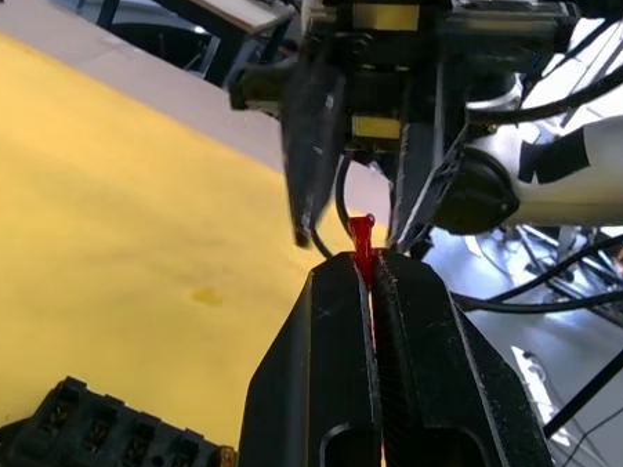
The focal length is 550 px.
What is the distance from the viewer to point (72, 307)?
268mm

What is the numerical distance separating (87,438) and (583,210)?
0.971 ft

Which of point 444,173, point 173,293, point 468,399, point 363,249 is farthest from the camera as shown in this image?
point 173,293

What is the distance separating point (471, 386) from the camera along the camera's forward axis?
64mm

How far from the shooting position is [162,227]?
36.0 centimetres

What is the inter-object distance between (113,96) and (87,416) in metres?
0.372

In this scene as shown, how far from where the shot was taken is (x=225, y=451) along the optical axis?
20.6 centimetres

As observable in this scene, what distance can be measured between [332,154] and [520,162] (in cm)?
22.0

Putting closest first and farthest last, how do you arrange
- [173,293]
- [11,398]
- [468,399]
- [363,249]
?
[468,399], [363,249], [11,398], [173,293]

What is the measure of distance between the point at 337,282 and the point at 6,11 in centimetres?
63.6

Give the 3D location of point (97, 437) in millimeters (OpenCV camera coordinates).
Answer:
(-75, 71, 191)

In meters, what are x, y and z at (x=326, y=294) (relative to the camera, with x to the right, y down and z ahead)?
(0.002, 0.009, 0.079)

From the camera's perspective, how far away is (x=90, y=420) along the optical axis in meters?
0.192

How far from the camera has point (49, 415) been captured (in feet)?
0.615

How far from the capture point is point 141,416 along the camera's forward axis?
0.200 metres

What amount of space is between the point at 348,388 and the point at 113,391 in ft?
0.673

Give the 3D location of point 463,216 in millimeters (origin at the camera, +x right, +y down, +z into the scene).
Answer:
(95, -11, 341)

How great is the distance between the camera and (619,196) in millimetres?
319

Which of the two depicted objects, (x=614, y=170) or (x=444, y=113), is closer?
(x=444, y=113)

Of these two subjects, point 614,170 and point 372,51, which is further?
point 614,170

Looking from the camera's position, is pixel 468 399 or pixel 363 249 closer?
pixel 468 399

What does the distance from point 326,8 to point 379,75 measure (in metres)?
0.028

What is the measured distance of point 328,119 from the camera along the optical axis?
0.509 ft
